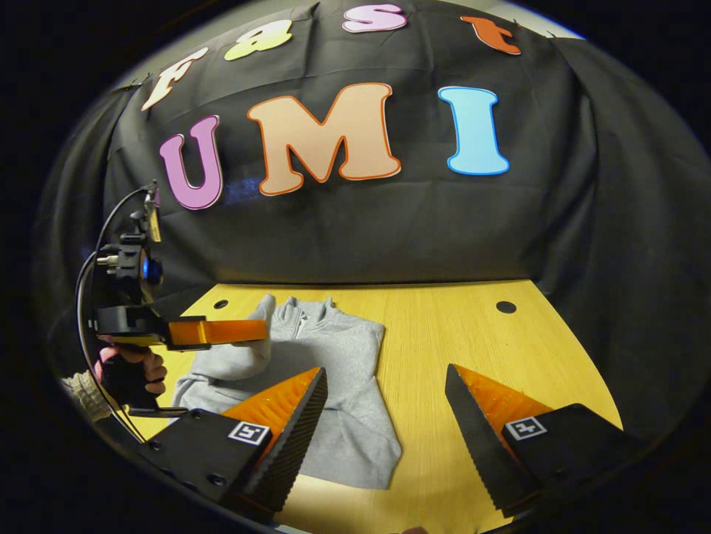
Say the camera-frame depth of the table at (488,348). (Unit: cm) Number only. 39.4
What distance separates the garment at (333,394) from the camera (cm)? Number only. 33.7
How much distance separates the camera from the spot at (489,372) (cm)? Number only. 33.9
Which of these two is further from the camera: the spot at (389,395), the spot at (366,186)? spot at (366,186)
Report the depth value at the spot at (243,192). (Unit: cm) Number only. 58.9
